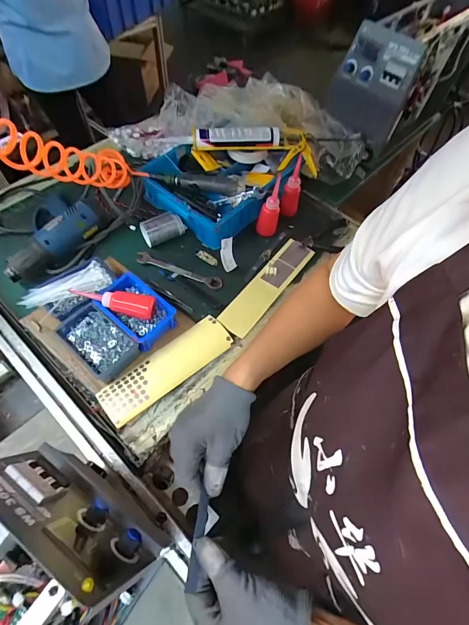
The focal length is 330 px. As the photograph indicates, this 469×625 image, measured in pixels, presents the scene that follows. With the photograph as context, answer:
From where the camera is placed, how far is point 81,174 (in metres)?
0.690

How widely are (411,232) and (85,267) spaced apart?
65.6 centimetres

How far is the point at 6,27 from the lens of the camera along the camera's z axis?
3.620 feet

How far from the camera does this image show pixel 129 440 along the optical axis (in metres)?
0.579

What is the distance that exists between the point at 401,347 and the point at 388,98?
0.957 metres

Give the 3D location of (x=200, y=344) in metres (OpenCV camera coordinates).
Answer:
(-0.070, 0.066, 0.672)

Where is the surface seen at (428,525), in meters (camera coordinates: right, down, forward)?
(0.101, 0.110, 0.169)

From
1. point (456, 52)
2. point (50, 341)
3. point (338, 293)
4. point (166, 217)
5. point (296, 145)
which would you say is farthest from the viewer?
point (456, 52)

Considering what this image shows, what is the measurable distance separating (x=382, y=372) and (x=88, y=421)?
559 mm

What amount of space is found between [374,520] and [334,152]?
0.971 metres

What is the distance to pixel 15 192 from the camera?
0.869 metres

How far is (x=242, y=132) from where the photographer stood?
2.830ft

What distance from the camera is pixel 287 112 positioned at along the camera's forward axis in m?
1.053

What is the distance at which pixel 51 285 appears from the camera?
0.677 meters

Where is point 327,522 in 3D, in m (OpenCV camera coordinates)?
(0.069, 0.156, 0.242)

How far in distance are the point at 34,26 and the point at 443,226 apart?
1.405m

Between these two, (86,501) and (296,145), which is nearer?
(86,501)

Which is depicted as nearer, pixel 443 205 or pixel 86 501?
pixel 443 205

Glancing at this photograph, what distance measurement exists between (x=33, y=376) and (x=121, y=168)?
0.494 metres

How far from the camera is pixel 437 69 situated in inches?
43.15

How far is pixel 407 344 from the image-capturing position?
0.685 ft

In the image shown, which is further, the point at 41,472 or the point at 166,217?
the point at 166,217

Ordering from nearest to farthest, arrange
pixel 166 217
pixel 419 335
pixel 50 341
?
1. pixel 419 335
2. pixel 50 341
3. pixel 166 217
